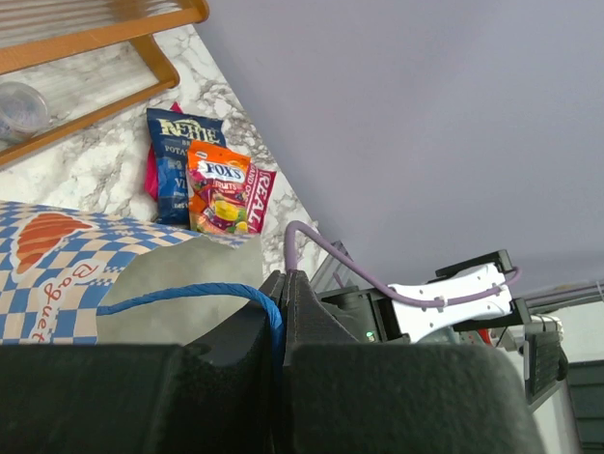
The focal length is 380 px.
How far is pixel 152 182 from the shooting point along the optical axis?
23.61 inches

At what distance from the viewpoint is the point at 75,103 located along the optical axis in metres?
0.570

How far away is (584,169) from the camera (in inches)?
27.64

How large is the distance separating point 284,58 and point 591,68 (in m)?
0.579

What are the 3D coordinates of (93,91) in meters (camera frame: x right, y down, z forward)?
(-0.332, -0.215, 0.600)

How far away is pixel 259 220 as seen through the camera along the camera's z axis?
734 millimetres

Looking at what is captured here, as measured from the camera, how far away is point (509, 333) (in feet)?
2.987

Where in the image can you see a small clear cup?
(16, 106)

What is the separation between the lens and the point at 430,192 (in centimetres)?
85.0

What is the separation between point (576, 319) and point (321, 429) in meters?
2.996

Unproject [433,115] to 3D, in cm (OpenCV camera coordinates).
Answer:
(26.9, -22.7, 77.0)

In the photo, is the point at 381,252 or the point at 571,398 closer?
the point at 381,252

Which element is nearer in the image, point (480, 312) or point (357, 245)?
point (480, 312)

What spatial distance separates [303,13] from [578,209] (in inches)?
26.92

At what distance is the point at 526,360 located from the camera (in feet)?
2.617

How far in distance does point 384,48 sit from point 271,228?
1.421 feet

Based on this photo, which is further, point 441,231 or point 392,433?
point 441,231

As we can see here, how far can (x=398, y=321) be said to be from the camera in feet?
1.161
